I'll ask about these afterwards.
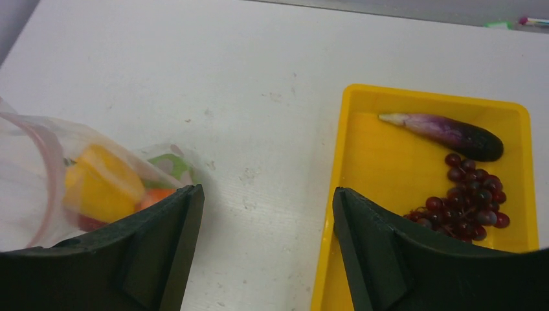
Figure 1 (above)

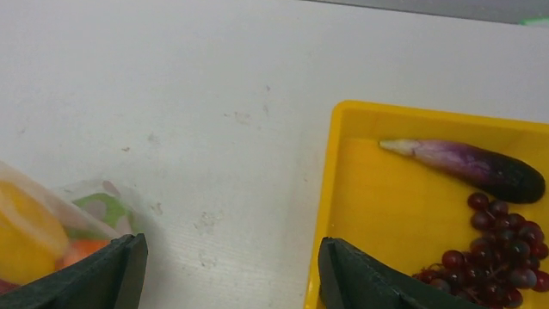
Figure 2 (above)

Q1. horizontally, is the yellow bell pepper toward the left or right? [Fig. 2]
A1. left

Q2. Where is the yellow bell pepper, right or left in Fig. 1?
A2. left

